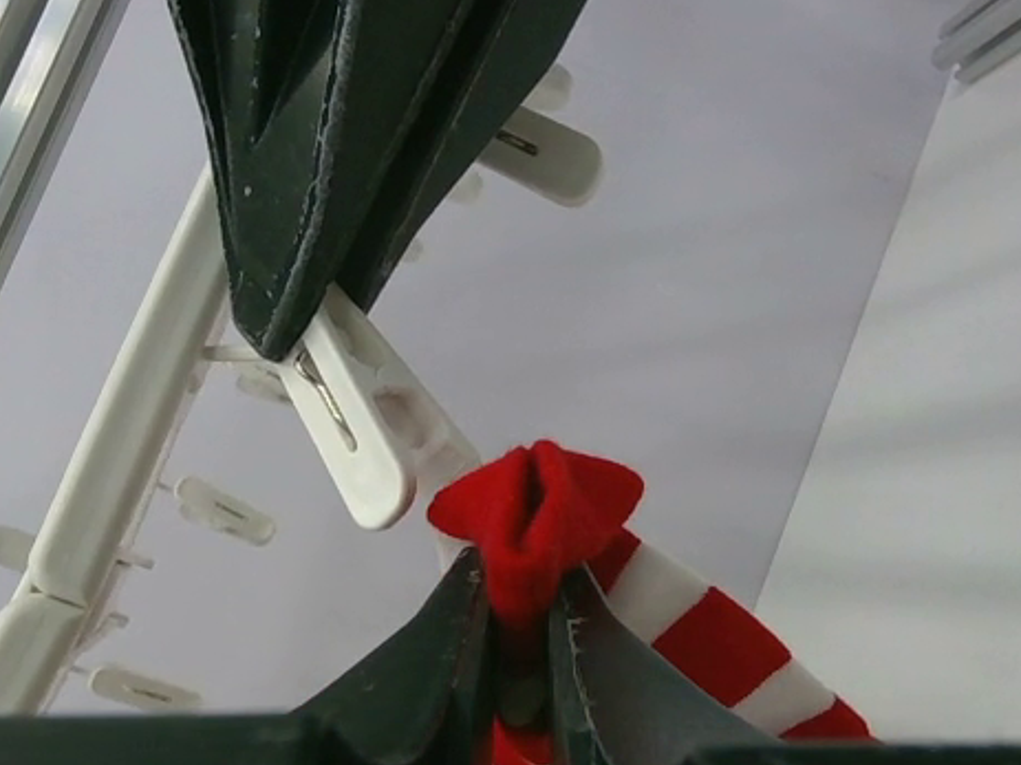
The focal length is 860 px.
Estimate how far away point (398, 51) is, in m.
0.128
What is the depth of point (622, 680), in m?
0.089
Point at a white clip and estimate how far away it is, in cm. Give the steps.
Position in the image: (389, 446)
Endpoints: (316, 442), (411, 371)
Size in the image = √((411 - 316)² + (442 - 371)²) = 119 px
Real size ≈ 2.2 cm
Depth = focal length · real size / size in the image = 860 · 2.2 / 119 = 15.9 cm
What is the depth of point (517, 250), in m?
0.660
